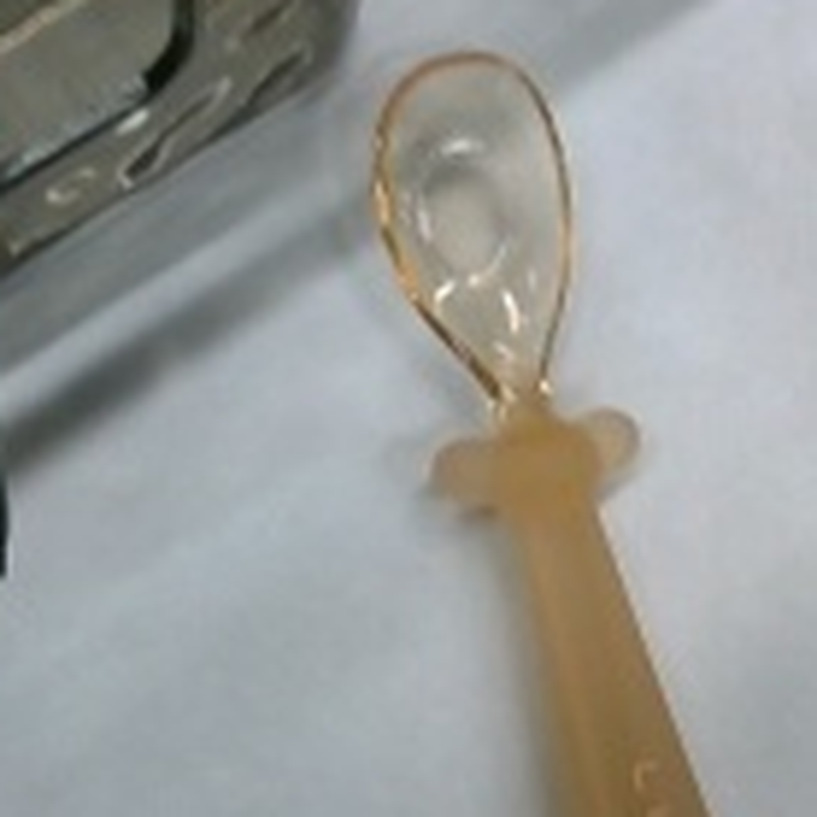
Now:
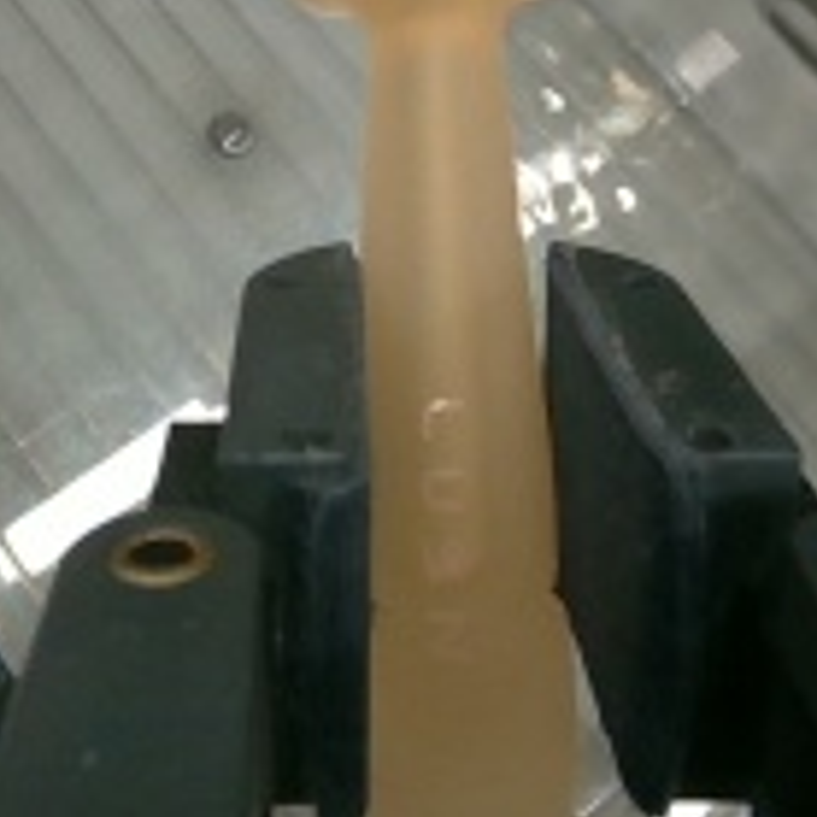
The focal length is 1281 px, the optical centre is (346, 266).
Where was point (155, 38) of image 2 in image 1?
out of view
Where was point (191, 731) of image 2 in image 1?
on the gripper
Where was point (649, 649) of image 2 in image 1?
on the gripper
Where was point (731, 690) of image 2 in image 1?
on the gripper
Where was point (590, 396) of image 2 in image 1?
on the gripper
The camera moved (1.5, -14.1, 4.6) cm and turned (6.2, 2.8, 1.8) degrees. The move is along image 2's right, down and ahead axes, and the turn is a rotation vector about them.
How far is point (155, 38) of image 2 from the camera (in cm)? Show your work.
In image 1: out of view, so can't triangulate
Depth ≈ 22.3 cm
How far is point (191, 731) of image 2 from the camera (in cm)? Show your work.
In image 1: it moves with the camera, so can't triangulate
Depth ≈ 5.6 cm
